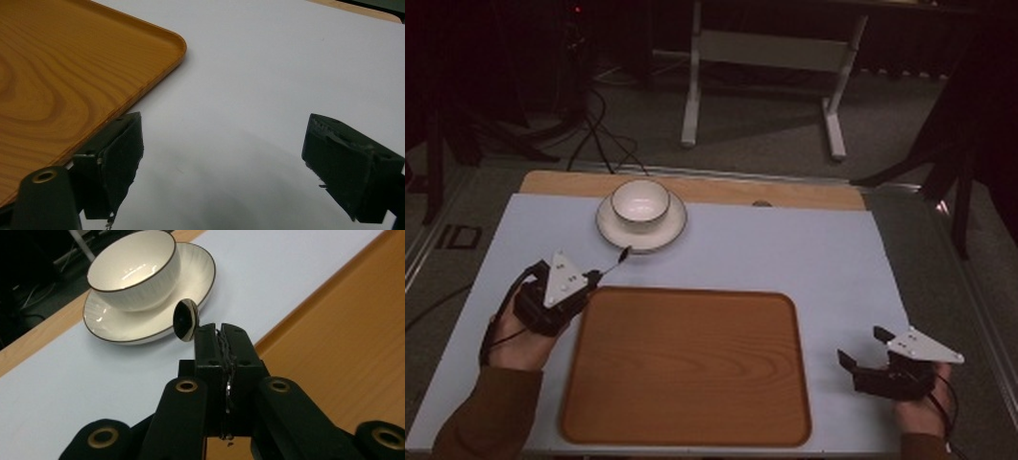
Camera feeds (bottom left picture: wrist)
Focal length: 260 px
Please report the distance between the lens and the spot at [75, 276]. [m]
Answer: ~1.758m
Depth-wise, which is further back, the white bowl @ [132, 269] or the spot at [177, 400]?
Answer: the white bowl @ [132, 269]
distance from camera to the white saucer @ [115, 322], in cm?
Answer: ~32.5cm
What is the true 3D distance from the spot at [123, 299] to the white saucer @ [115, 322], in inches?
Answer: ~2.4in
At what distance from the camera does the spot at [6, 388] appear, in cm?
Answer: ~33.0cm
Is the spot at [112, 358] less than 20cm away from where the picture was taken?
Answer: no
